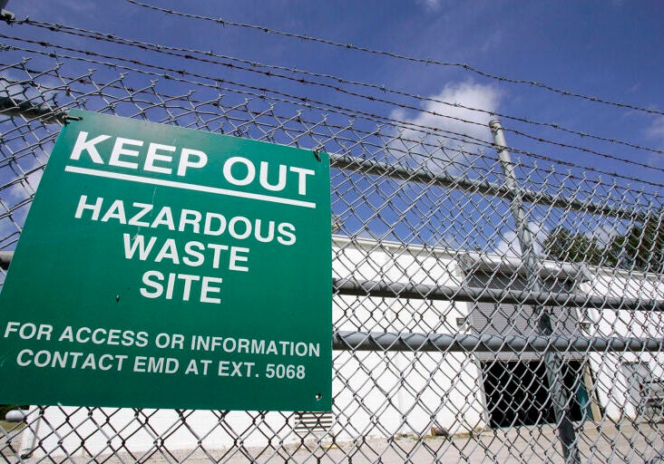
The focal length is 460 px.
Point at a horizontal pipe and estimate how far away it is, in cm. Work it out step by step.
Location: (476, 186)
Opposite edges: (329, 156), (645, 216)
Size in pixels = sqrt((645 - 329)**2 + (216 - 156)**2) = 322 px
True size ~ 100.9 cm
Distance from the camera = focal length * true size / size in pixels = 460 * 100.9 / 322 = 144.1 cm
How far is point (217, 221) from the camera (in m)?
1.045
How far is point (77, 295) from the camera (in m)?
0.925
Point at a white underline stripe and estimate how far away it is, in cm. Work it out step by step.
Location: (188, 186)
Opposite edges: (64, 168), (315, 206)
Size in pixels = sqrt((315 - 64)**2 + (206 - 168)**2) = 254 px
True size ~ 58.7 cm
Distance from the camera = focal length * true size / size in pixels = 460 * 58.7 / 254 = 106.3 cm
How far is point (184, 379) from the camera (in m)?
0.915
